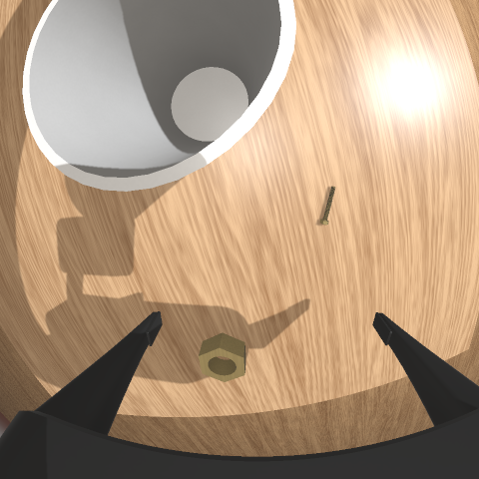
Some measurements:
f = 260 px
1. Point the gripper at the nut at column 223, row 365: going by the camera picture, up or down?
down
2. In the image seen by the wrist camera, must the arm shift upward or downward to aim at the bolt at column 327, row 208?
up
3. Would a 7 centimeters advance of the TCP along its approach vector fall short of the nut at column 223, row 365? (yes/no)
no
